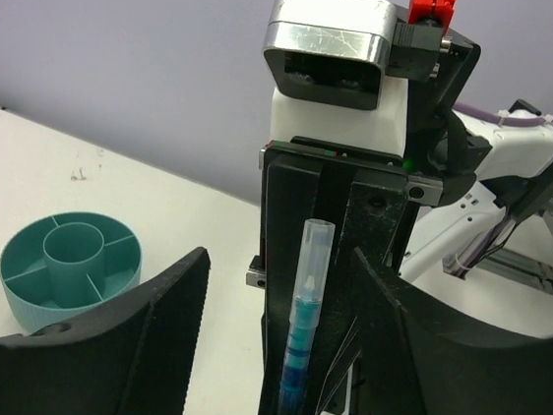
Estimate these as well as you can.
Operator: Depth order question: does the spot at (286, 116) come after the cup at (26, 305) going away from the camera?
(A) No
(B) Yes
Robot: (A) No
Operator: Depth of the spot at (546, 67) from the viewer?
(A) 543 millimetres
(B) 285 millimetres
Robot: (A) 543 millimetres
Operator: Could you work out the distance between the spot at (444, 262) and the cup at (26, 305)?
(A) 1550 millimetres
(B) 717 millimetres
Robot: (B) 717 millimetres
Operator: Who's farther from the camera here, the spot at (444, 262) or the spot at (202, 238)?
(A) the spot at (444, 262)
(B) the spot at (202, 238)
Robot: (A) the spot at (444, 262)
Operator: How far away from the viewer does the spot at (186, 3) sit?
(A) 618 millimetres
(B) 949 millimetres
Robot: (A) 618 millimetres
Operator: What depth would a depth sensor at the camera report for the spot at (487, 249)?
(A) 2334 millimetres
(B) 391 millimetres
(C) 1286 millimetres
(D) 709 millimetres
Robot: (D) 709 millimetres
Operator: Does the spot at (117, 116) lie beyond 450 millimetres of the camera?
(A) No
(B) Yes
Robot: (B) Yes
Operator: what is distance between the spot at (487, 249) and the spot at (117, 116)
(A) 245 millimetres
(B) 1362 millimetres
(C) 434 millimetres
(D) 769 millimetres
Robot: (D) 769 millimetres
